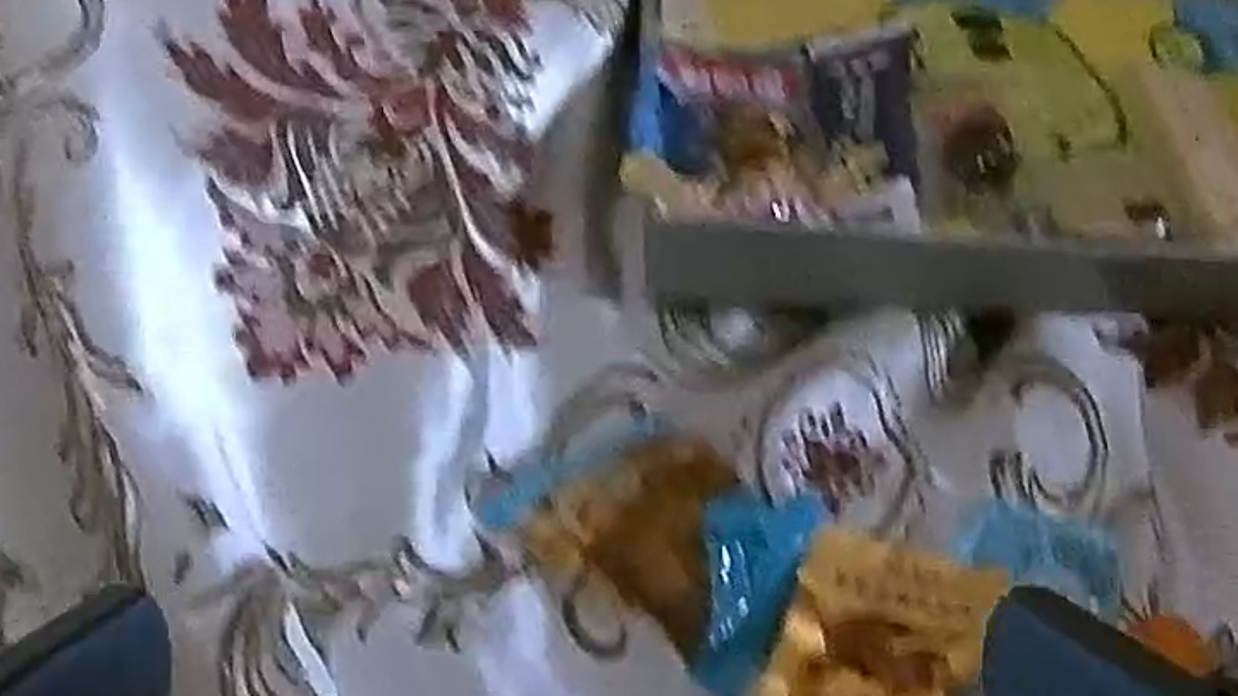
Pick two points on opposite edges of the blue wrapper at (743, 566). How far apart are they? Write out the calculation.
Physical span ≈ 5.6 cm
Edges: (694, 678), (772, 501)
Apparent span = √((772 − 694)² + (678 − 501)²) = 193 px
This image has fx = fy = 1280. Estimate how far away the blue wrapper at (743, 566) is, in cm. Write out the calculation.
Depth = focal length × physical span ÷ apparent span = 1280 × 5.6 ÷ 193 = 37.1 cm
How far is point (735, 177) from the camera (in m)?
0.440
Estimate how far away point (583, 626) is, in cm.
35.1
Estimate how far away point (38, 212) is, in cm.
34.0
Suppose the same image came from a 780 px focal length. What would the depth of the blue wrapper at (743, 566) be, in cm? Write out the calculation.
Depth = focal length × physical span ÷ apparent span = 780 × 5.6 ÷ 193 = 22.6 cm
